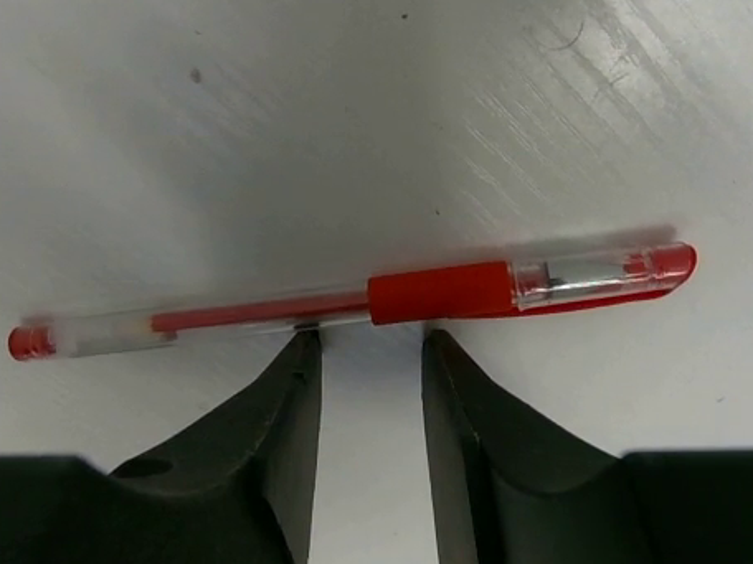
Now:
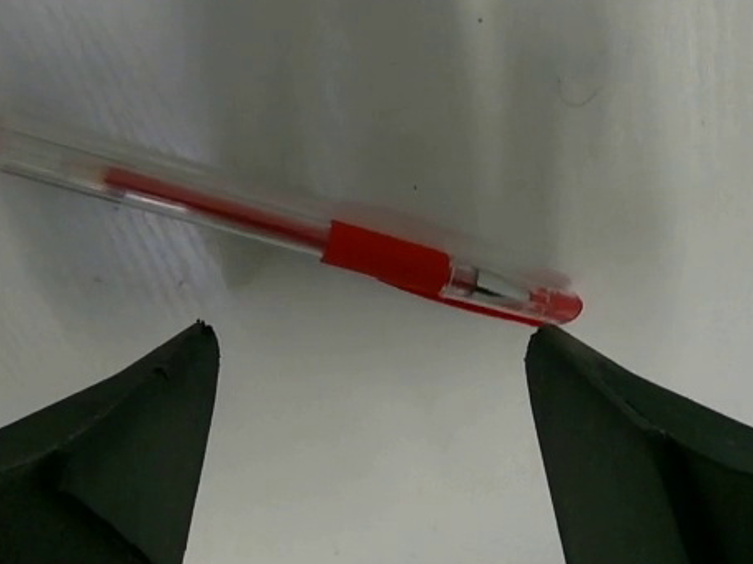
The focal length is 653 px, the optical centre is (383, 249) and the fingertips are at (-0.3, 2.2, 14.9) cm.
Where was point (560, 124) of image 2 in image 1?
[560, 73]
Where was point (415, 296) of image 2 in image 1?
[494, 314]
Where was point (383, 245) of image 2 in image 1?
[429, 282]
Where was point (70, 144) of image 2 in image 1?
[117, 309]
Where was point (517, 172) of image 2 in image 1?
[536, 147]
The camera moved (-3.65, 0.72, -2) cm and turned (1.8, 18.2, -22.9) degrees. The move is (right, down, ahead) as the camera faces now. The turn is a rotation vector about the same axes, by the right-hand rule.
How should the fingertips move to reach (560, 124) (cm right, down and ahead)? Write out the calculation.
Same point in image 1: (560, 73)
Lens distortion: small
With the camera's turn undone = (560, 73) rotated by (-1.8, -18.2, 22.9) degrees = (400, 141)
Disparity in x = 400 - 560 = -160 px
Pixels from centre = 400 - 383 = 17 px
Depth = (focal length * move right - pixels from centre * move ahead) / disparity = (653 * (-3.65) - 17 * (-2)) / (-160) = (-2383.45 - (-34)) / (-160) = -2349.45 / (-160) = 14.7 cm
Right of the camera = (x - centre x) * depth / focal length = (560 - 383) * 14.7 / 653 = 4.0 cm
Down from the camera = (y - centre y) * depth / focal length = (124 - 249) * 14.7 / 653 = -2.8 cm
Offset = (right, down, depth) - fingertips = (4.0, -2.8, 14.7) - (-0.3, 2.2, 14.9) = (4.3, -5.0, -0.2) cm
Between the fingers? no
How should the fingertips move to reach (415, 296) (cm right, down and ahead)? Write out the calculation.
Same point in image 1: (494, 314)
Lens distortion: small
With the camera's turn undone = (494, 314) rotated by (-1.8, -18.2, 22.9) degrees = (252, 332)
Disparity in x = 252 - 415 = -163 px
Pixels from centre = 252 - 383 = -131 px
Depth = (focal length * move right - pixels from centre * move ahead) / disparity = (653 * (-3.65) - (-131) * (-2)) / (-163) = (-2383.45 - 262) / (-163) = -2645.45 / (-163) = 16.2 cm
Right of the camera = (x - centre x) * depth / focal length = (415 - 383) * 16.2 / 653 = 0.8 cm
Down from the camera = (y - centre y) * depth / focal length = (296 - 249) * 16.2 / 653 = 1.2 cm
Offset = (right, down, depth) - fingertips = (0.8, 1.2, 16.2) - (-0.3, 2.2, 14.9) = (1.1, -1.0, 1.3) cm
Between the fingers? no
